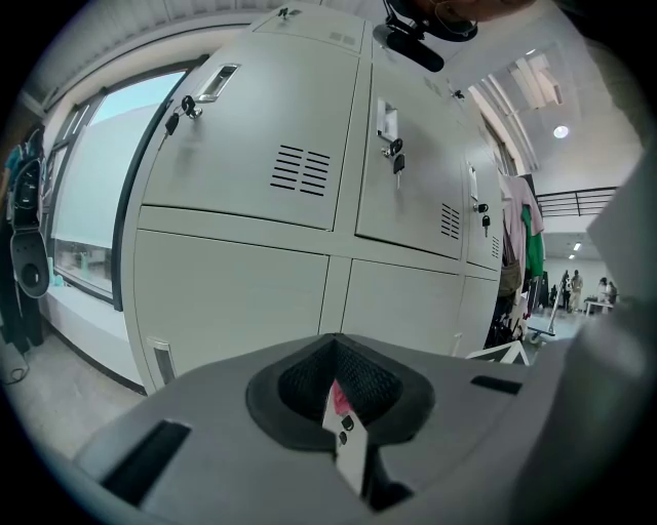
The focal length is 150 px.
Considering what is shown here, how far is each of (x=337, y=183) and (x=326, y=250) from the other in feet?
0.29

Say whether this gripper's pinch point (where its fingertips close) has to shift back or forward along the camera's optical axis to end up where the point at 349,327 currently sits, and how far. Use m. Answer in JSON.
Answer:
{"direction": "forward", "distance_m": 0.094}

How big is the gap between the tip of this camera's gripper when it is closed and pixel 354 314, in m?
0.10

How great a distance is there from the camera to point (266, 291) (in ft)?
0.56

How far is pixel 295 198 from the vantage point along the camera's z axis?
0.572ft

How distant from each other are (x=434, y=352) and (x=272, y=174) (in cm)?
43.3

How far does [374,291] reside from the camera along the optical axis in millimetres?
211

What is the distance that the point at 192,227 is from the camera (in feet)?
0.46

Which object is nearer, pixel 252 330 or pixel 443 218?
pixel 252 330

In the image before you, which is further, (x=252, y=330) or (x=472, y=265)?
(x=472, y=265)

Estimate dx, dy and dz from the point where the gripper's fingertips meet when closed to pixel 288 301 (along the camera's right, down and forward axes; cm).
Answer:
(-5.7, -0.4, 6.8)

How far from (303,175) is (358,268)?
0.14 meters

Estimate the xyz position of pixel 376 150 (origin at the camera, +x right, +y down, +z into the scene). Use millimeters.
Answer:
(69, -167, 200)

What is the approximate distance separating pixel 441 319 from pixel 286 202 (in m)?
0.35

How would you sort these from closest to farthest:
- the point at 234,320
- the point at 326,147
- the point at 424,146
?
the point at 234,320 < the point at 326,147 < the point at 424,146

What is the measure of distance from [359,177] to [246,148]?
15.2 centimetres

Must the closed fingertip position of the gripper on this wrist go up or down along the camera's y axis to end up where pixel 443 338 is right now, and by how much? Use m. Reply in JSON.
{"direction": "down", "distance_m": 0.120}

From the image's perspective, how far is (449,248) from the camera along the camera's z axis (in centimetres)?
25.9

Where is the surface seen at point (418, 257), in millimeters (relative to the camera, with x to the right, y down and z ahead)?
(144, -4, 234)

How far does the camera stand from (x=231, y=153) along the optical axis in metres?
0.15

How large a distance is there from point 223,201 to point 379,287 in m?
0.23

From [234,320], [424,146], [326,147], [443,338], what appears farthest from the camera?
[443,338]

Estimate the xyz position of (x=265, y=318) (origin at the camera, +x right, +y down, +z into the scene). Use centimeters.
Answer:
(-7.8, 6.9, 17.0)

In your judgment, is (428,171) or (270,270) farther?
(428,171)

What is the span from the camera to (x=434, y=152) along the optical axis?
242 mm

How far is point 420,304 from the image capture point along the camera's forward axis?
9.49 inches

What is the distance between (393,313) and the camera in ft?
0.73
